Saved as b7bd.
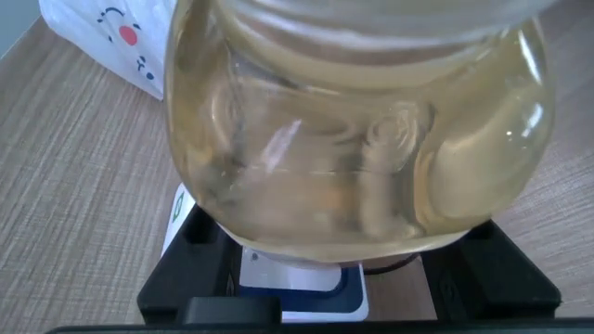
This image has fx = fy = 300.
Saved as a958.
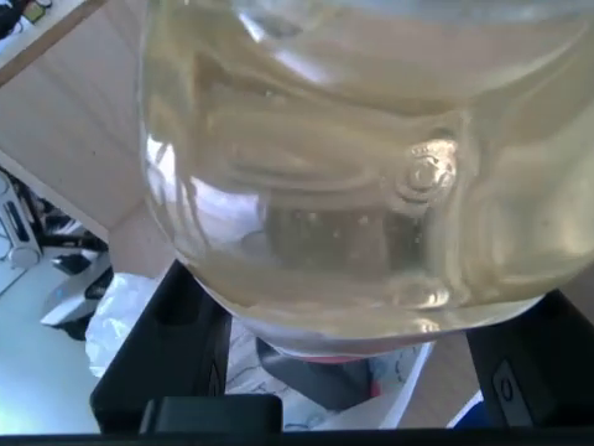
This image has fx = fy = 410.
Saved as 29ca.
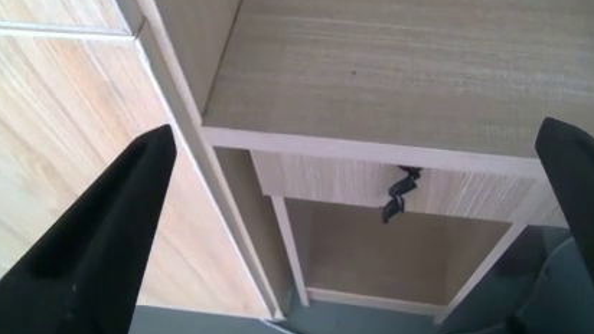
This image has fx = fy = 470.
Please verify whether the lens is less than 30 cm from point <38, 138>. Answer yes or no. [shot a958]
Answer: No
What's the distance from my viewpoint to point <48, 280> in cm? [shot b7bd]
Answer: Approximately 14.5 cm
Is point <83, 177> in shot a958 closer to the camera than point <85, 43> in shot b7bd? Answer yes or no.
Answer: No
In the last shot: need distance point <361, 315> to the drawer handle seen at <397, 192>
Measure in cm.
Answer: Approximately 61.1 cm
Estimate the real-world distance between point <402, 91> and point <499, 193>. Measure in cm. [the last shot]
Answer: Approximately 12.9 cm
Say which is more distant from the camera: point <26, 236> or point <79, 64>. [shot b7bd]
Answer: Point <79, 64>
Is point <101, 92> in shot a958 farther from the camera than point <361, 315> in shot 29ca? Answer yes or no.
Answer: No
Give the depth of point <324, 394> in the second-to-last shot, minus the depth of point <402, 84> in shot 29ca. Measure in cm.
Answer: -9.9 cm
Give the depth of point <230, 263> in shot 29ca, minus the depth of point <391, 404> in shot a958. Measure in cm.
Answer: 33.7 cm
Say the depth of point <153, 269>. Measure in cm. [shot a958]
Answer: Approximately 49.0 cm
